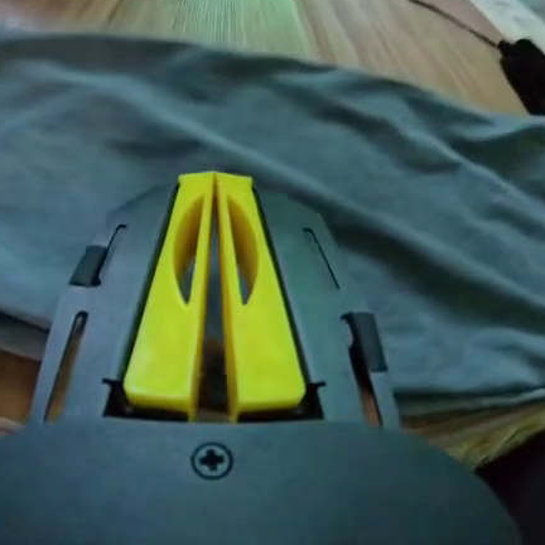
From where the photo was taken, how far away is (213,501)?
0.162ft

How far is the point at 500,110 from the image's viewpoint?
445mm

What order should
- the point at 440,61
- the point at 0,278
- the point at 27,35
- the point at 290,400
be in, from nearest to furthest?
the point at 290,400 < the point at 0,278 < the point at 27,35 < the point at 440,61

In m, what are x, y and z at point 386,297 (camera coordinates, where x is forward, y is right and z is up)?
(0.207, 0.066, -0.016)

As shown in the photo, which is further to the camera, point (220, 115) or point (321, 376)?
point (220, 115)

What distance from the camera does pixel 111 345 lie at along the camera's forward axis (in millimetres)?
70

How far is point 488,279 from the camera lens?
0.805 ft

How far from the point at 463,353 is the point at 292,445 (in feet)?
0.65

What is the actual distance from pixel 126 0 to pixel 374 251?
33.1cm

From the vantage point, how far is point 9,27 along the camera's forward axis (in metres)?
0.20

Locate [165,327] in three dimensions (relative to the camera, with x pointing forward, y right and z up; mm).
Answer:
(76, -23, -12)

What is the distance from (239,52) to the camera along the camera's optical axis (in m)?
0.25

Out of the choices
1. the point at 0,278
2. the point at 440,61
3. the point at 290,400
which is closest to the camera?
the point at 290,400

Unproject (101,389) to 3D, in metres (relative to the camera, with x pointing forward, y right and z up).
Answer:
(0.063, -0.032, -0.024)

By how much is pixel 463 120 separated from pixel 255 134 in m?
0.26

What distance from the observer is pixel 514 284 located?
0.26 meters

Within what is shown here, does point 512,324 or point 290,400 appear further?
point 512,324

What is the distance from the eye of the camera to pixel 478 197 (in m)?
0.29

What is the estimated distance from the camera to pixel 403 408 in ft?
0.61

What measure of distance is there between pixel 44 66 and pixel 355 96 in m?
0.25

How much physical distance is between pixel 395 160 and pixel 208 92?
0.15 m

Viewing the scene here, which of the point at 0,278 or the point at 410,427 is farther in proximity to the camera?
the point at 410,427

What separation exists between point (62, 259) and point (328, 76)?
0.26 metres
